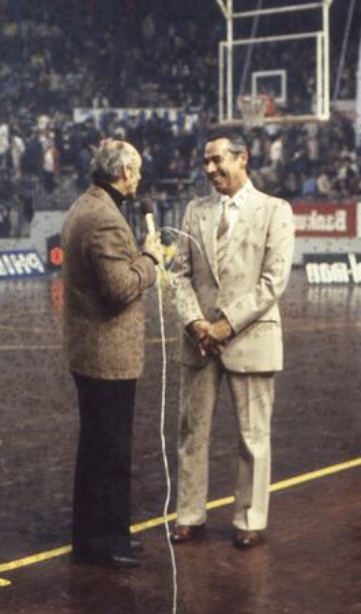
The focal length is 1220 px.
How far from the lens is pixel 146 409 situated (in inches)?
396

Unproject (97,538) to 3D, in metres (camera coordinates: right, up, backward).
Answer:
(-0.40, -1.11, -5.85)

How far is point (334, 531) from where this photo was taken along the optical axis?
253 inches

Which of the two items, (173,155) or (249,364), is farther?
(173,155)

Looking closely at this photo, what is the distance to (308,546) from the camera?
615 centimetres

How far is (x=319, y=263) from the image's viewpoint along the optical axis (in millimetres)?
23598

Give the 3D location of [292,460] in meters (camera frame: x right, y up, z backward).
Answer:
(0.74, -1.02, -8.09)

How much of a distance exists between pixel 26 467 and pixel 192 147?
2394cm

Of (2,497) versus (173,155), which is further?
(173,155)

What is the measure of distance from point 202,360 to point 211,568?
3.33 ft

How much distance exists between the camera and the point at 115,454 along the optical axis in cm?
576

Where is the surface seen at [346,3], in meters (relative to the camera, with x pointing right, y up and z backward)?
(4.71, 8.60, -34.32)

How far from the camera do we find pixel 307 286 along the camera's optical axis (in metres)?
22.7

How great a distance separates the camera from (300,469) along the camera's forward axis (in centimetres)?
786

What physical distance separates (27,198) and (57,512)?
2074cm

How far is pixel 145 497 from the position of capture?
717 cm

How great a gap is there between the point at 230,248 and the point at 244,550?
4.94ft

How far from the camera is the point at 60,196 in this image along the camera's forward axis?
28112mm

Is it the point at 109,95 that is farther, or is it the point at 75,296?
the point at 109,95

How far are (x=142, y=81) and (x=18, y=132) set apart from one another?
690cm

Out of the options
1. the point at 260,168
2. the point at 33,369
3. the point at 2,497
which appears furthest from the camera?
the point at 260,168

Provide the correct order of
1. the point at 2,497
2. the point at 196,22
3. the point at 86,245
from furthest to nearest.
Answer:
the point at 196,22
the point at 2,497
the point at 86,245

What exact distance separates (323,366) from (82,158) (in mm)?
18303
